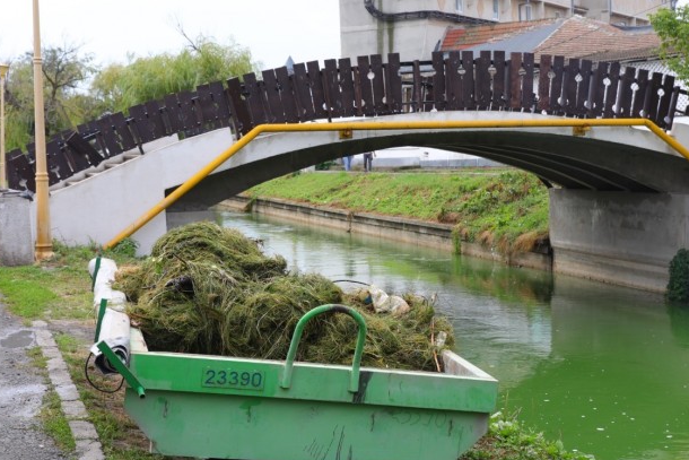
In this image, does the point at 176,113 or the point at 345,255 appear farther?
the point at 345,255

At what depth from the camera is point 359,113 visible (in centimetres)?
1582

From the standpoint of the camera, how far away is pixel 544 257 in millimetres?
24622

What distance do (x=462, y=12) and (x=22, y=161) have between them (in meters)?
36.9

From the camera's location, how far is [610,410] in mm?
11291

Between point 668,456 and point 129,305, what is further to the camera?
point 668,456

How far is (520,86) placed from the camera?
54.3 ft

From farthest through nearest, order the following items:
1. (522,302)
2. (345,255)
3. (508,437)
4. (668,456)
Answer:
1. (345,255)
2. (522,302)
3. (668,456)
4. (508,437)

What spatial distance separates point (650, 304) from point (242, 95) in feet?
29.5

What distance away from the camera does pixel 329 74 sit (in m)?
15.6

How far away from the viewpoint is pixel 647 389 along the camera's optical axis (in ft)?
41.1

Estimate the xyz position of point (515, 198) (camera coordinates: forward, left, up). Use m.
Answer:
(28.38, -4.73, 0.87)

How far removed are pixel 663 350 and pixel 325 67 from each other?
6.53m

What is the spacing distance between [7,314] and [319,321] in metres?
4.25

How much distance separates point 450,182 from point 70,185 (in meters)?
19.3

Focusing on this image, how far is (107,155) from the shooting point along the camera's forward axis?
1496 centimetres

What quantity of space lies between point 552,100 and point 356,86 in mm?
3395

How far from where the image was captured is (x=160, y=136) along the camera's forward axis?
15.0m

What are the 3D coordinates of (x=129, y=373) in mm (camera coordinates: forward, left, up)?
(5573, 1149, -766)

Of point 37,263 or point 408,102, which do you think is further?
point 408,102

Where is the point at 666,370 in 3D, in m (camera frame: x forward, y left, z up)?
(13.72, -4.32, -1.88)

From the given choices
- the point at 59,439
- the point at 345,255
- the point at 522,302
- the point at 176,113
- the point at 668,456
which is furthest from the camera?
the point at 345,255

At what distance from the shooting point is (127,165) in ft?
47.7
